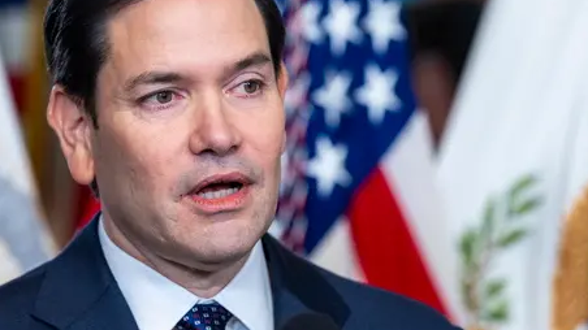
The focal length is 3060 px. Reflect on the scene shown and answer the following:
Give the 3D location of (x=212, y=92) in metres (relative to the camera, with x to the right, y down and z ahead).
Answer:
(-0.11, -0.10, 4.10)

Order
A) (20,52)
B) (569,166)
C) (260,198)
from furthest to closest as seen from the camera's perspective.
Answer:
(20,52), (569,166), (260,198)

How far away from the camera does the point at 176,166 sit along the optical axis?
4.09 metres

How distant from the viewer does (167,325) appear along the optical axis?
14.1 ft

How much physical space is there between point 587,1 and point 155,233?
338 cm

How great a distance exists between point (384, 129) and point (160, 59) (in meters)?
3.52

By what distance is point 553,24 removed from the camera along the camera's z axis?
7.52m

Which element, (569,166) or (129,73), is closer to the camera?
(129,73)

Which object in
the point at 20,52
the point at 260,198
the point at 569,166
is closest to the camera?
the point at 260,198

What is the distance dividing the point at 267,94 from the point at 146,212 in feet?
0.79

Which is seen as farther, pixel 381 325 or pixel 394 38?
pixel 394 38

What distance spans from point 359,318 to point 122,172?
0.59 meters

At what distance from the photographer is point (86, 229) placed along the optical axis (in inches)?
179

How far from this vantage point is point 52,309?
4.32m

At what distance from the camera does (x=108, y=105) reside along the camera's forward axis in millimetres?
4238

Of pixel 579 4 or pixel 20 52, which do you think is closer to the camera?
pixel 579 4

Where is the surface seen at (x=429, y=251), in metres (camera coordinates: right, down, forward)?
(0.33, 0.21, 7.53)

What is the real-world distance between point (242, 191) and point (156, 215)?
4.9 inches

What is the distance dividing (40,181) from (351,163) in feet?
8.79

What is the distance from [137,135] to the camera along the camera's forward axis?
4144mm

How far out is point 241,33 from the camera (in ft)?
13.9

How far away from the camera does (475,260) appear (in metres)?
7.48

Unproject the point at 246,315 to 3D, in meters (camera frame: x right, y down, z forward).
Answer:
(-0.07, 0.21, 4.37)
